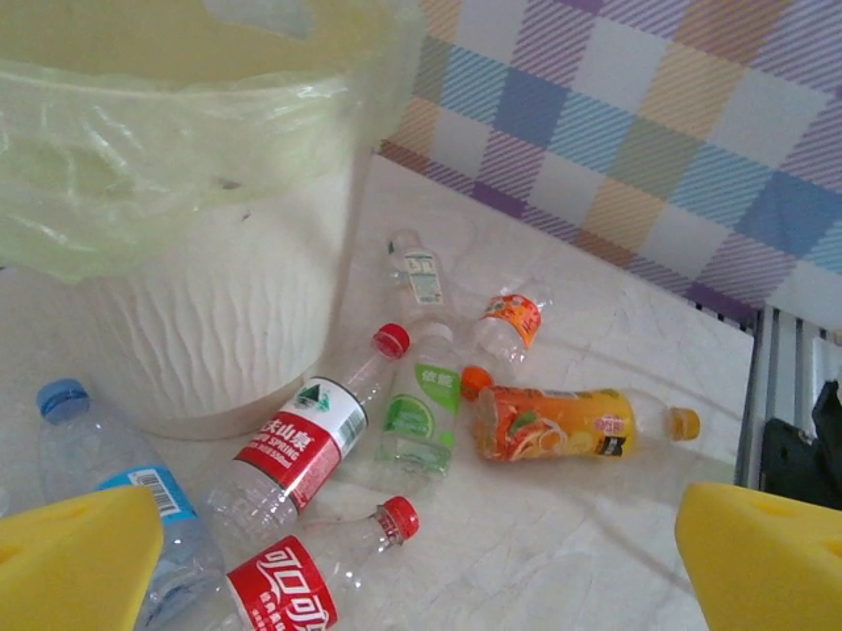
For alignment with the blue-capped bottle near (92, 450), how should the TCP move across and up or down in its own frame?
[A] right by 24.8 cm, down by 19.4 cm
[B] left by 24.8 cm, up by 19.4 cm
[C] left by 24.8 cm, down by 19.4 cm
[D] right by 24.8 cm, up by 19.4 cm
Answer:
C
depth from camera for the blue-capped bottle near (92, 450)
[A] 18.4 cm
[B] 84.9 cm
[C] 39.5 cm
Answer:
C
